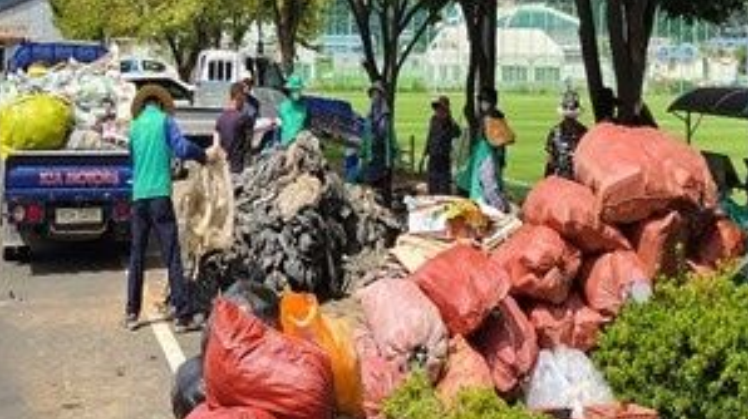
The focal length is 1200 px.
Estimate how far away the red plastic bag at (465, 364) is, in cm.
587.5
